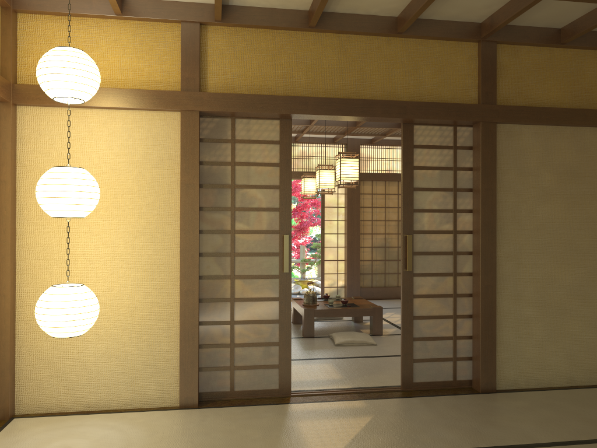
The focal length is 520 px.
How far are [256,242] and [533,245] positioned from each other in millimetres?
2348

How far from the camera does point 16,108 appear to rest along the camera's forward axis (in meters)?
3.72

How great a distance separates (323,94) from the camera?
162 inches

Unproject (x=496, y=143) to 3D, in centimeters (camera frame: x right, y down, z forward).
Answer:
(164, -66, 429)

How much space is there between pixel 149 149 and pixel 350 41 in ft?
5.90

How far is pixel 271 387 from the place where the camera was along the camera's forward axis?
13.6 feet

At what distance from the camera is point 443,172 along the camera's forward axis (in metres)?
4.40

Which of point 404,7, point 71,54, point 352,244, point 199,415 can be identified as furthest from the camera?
point 352,244

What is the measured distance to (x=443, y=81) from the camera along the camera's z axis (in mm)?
4265

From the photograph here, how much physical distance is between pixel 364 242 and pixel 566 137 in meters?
5.46

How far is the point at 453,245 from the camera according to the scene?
4.40 meters

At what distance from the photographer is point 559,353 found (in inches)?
174

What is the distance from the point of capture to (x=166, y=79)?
3.91 meters

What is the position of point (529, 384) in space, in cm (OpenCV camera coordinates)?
(195, 136, 438)

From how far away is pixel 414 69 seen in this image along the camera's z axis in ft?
13.9

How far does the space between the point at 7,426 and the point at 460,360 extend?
11.4ft

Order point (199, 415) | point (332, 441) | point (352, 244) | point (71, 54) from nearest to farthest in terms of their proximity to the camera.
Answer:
point (71, 54) → point (332, 441) → point (199, 415) → point (352, 244)

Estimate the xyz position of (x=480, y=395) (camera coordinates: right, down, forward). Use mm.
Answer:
(1461, 1376, 4145)

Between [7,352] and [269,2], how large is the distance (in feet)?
10.3

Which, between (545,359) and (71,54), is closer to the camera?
(71,54)

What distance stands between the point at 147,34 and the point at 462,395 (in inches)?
147

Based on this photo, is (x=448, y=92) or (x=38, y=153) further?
(x=448, y=92)
